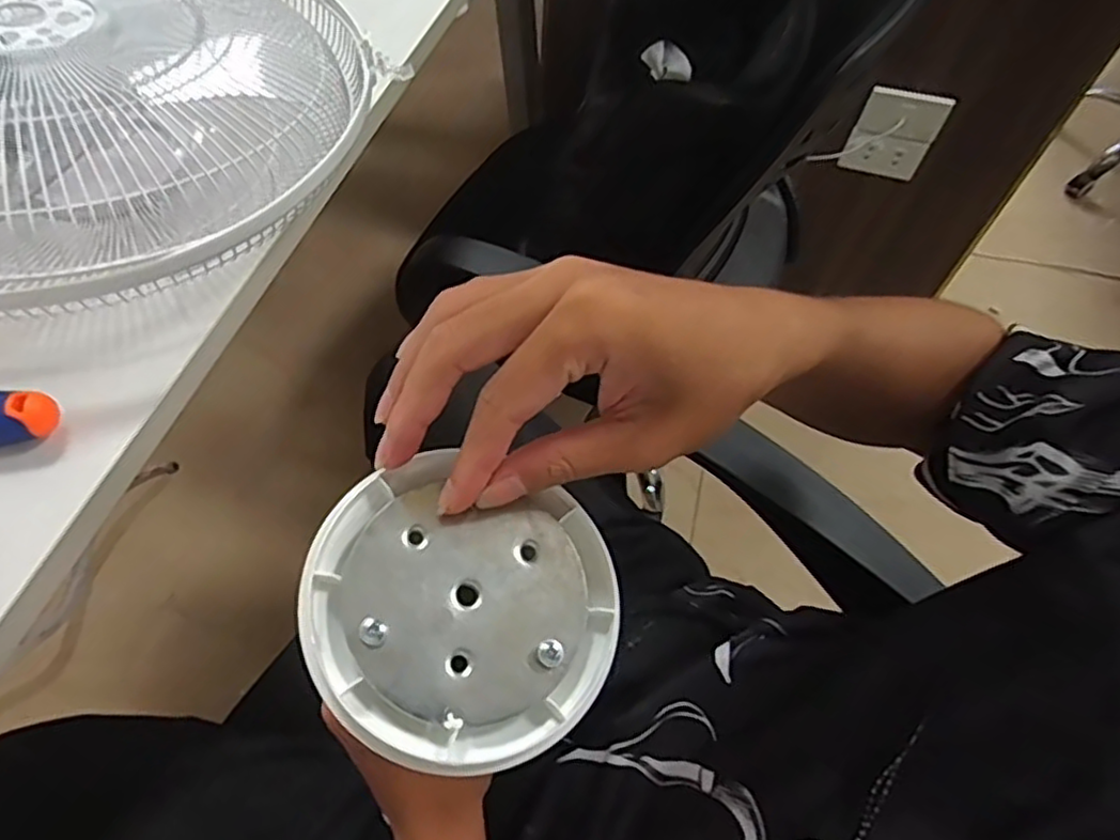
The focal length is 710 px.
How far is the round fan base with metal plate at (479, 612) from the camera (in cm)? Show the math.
Edges: (454, 448), (454, 777)
Actual span ≈ 11.0 cm
Span in pixels = 777 - 448 = 329 px
Depth = focal length · actual span / span in pixels = 710 · 11.0 / 329 = 23.7 cm
